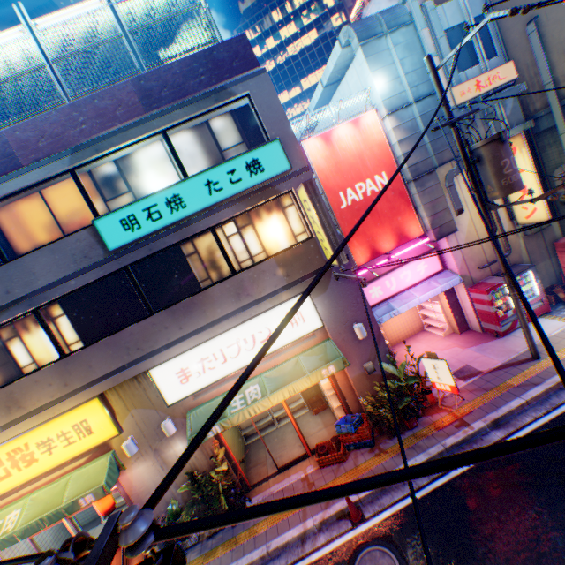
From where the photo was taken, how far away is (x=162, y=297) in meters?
8.97

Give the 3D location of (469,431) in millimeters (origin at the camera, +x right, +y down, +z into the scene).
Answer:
(5287, 4213, 8000)

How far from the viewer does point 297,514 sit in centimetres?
798

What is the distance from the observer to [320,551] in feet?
23.0

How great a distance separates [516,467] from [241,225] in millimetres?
9653

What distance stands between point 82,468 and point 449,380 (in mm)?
11506

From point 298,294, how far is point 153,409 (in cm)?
581

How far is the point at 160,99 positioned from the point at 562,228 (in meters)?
18.0

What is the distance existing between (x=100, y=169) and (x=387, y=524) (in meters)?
12.3

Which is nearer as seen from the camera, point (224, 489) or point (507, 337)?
point (224, 489)

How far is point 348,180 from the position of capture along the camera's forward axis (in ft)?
34.2

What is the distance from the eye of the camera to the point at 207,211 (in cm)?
830

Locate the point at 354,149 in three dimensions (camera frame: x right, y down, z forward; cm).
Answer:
(264, -487, 1036)

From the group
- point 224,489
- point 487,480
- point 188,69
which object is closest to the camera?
point 487,480

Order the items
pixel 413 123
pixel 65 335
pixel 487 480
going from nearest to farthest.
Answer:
pixel 487 480 → pixel 65 335 → pixel 413 123

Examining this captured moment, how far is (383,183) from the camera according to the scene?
418 inches

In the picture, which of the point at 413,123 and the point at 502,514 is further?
the point at 413,123

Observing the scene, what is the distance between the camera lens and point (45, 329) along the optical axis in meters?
8.07

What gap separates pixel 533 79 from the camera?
1200cm

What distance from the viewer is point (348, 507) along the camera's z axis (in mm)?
7605

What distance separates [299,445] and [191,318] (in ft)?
20.9

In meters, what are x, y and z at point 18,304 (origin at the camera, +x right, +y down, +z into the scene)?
(-7.30, 0.60, 7.83)

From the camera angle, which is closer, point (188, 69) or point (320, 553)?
point (320, 553)
